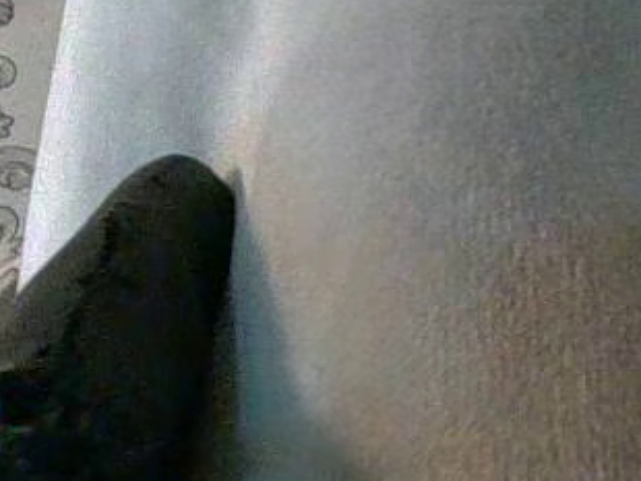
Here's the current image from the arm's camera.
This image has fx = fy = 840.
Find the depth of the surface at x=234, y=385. Estimated at 3.2 inches.
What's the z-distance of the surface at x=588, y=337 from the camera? Maybe 2.5 inches.
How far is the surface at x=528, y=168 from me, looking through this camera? Depth: 2.7 inches.
